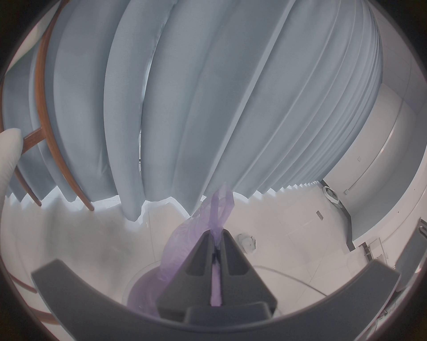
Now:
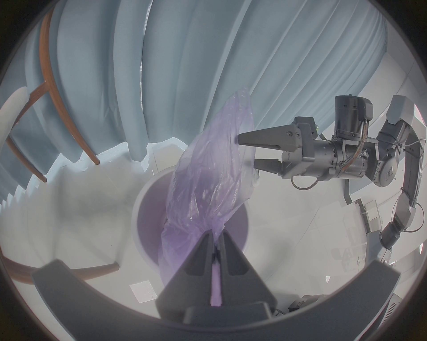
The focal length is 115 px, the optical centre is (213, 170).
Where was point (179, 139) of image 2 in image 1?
[177, 200]
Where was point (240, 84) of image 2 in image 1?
[243, 152]
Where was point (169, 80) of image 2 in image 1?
[169, 149]
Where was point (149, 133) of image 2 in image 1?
[145, 191]
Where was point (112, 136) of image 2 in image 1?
[109, 189]
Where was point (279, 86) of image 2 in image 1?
[283, 149]
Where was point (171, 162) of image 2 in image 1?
[166, 224]
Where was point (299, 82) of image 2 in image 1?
[303, 141]
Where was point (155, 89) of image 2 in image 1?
[154, 158]
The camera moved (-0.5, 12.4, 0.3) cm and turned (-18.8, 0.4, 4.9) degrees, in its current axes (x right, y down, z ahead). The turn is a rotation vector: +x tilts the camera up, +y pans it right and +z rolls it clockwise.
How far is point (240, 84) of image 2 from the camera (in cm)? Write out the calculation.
Match in image 1: (243, 152)
Lens distortion: too large to triangulate
Depth by eye ~ 37.4 cm
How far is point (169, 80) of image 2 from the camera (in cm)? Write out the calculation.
Match in image 1: (169, 149)
Lens distortion: too large to triangulate
Depth by eye ~ 28.2 cm
